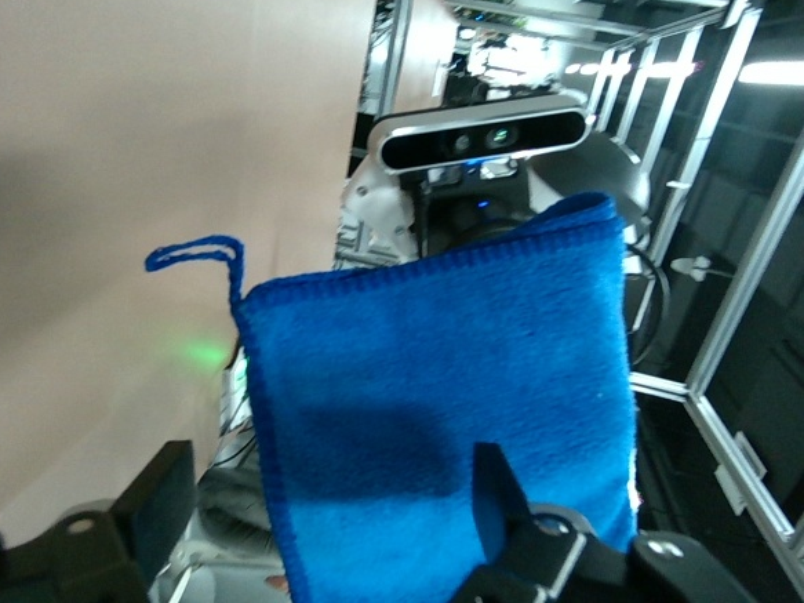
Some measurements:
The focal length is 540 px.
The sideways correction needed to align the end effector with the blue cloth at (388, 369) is 0.017m to the right.
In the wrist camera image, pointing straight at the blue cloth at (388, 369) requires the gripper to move up.
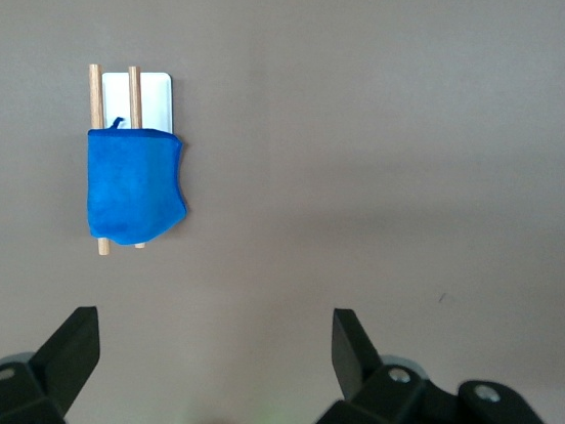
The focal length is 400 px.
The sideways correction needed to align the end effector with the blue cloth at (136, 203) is 0.128m to the left.
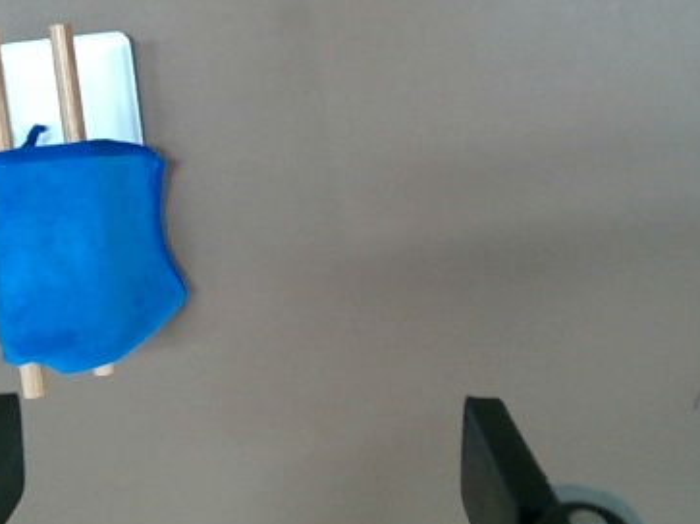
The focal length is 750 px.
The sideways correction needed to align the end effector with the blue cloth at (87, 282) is 0.126m to the left.
